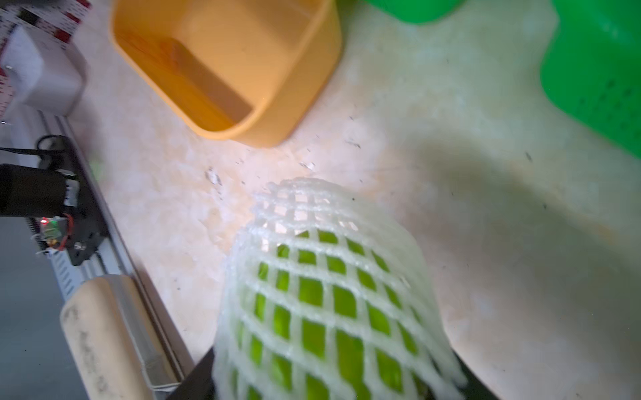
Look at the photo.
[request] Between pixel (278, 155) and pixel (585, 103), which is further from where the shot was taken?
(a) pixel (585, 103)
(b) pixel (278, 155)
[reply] b
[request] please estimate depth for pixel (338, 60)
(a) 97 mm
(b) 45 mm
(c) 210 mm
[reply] c
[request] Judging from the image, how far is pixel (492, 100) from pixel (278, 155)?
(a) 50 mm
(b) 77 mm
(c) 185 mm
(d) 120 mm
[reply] c
